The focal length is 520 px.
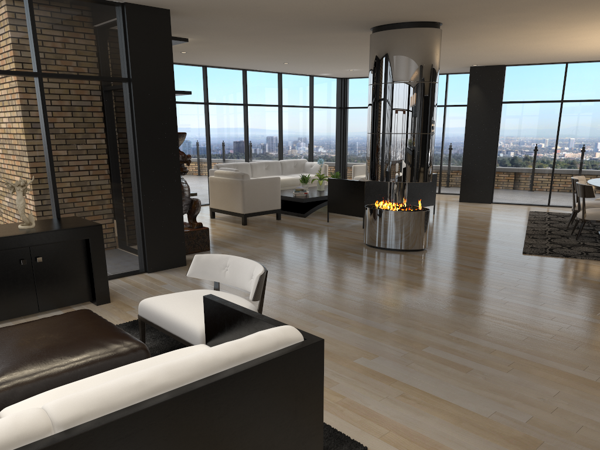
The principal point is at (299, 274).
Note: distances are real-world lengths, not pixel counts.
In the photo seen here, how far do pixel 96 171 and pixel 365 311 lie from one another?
3.06 metres

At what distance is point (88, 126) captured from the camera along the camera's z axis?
511 centimetres

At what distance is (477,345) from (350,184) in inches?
193

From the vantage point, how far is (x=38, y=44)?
4673 mm

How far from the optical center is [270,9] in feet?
17.6

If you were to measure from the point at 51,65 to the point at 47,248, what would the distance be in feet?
5.75

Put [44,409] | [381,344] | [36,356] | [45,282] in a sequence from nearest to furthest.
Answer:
[44,409] → [36,356] → [381,344] → [45,282]

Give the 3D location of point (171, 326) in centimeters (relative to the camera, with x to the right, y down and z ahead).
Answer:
(-81, 32, 325)

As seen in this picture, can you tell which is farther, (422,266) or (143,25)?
(422,266)

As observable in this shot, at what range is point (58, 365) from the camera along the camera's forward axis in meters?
2.53

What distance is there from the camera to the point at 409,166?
253 inches

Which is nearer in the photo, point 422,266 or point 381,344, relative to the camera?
point 381,344

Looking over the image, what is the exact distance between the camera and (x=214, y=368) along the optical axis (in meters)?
1.78

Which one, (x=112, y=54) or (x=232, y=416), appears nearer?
(x=232, y=416)

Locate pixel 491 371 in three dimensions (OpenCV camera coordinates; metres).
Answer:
(1.27, 0.64, 3.43)

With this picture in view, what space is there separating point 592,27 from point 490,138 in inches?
166

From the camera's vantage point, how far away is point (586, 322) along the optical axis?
4.29 meters

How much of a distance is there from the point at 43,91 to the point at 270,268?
9.35 feet

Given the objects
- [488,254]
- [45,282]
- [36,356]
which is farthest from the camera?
[488,254]

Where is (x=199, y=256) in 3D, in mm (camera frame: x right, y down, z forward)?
(-733, -129, 3775)

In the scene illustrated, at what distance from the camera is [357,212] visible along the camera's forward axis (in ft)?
27.2

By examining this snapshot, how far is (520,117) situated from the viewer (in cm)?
1037

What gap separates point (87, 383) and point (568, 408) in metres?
2.59
